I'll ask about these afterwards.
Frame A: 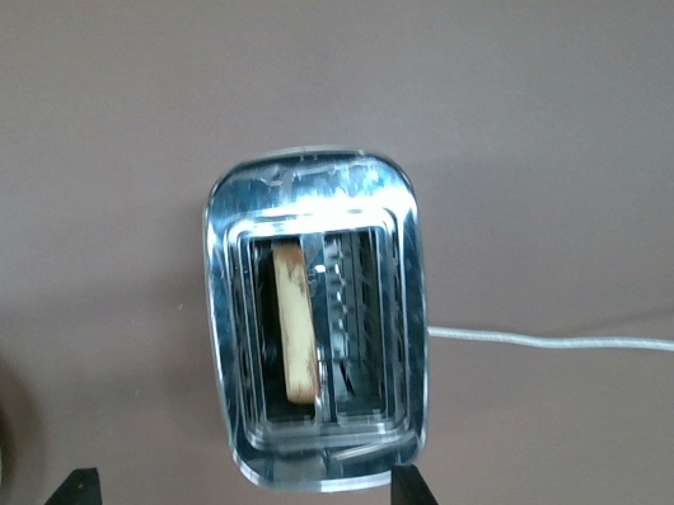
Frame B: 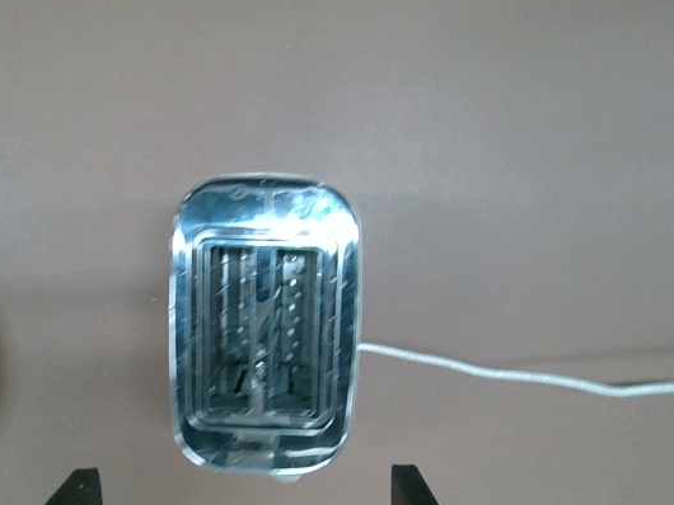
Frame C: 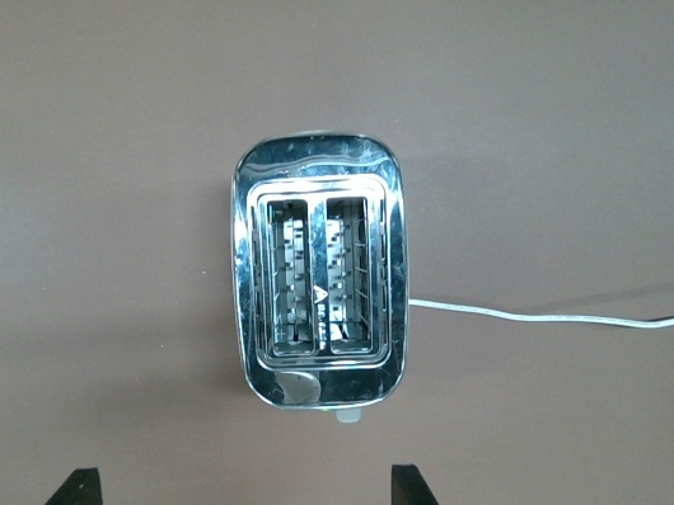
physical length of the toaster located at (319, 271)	0.247 metres
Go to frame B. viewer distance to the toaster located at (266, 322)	0.403 metres
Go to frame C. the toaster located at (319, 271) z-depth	0.436 metres
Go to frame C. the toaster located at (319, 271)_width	0.155 metres
